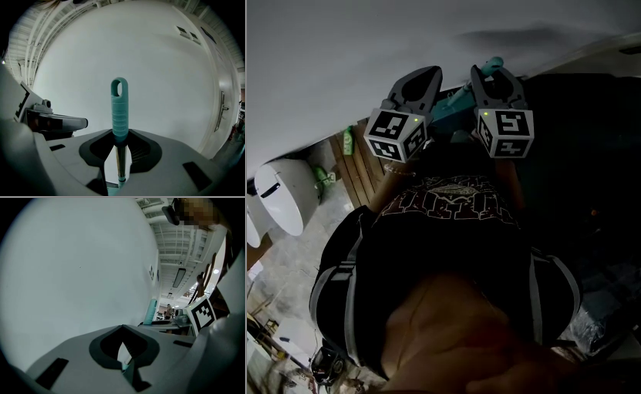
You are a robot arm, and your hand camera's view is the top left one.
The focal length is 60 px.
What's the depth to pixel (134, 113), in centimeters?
20.6 cm
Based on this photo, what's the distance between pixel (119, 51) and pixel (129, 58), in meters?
0.055 m
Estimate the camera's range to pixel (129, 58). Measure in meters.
0.199 m
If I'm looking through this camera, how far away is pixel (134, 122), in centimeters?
20.7 cm
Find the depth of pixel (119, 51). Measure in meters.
0.203 m
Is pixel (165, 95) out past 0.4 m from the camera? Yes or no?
No
